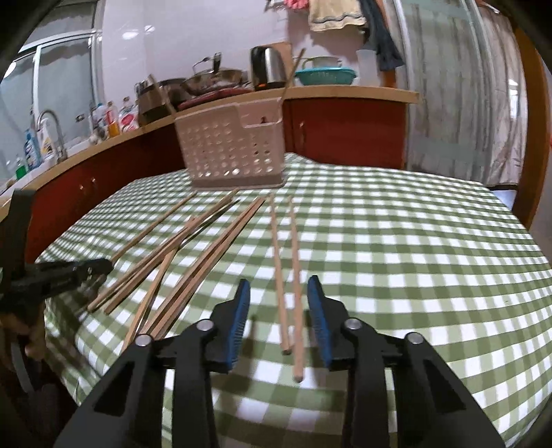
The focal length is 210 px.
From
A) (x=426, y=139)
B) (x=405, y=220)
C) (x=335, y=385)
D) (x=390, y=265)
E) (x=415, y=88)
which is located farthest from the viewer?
(x=426, y=139)

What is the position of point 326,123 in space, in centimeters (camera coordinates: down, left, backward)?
(-34.3, -15.3, -59.4)

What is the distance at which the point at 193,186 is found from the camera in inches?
15.00

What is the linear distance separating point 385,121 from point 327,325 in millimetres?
666

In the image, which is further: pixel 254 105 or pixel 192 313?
pixel 254 105

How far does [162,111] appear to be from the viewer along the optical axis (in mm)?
852

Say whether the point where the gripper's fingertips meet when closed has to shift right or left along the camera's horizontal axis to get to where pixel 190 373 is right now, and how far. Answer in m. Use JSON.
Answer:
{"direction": "left", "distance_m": 0.027}

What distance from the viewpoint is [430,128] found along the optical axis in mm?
1040

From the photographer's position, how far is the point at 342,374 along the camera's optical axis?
0.102 m

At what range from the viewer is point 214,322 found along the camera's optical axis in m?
0.077

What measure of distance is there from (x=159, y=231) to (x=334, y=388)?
0.930 ft

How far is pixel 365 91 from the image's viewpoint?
47.6cm

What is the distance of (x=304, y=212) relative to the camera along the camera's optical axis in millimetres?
265

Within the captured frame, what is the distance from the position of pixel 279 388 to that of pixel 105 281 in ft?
0.759

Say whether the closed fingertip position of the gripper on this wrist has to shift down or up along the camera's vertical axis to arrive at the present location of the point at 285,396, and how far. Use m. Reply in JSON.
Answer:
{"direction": "down", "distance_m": 0.058}

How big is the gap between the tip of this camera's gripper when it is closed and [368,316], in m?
0.068

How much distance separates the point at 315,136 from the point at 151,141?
771 mm

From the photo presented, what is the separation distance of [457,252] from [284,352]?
0.664ft

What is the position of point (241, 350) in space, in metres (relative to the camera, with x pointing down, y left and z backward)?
(0.079, 0.024, -0.125)

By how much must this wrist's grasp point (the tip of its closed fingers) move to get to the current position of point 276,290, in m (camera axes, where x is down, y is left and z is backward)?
(0.010, 0.002, -0.036)

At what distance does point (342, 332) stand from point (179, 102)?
1.245 m

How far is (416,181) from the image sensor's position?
32.3 cm

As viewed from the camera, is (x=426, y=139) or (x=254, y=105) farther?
(x=426, y=139)

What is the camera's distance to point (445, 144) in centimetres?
104.7

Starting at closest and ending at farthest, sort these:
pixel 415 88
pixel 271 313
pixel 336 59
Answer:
pixel 271 313 < pixel 336 59 < pixel 415 88

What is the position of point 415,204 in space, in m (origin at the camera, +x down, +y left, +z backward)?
(-0.041, -0.198, -0.256)
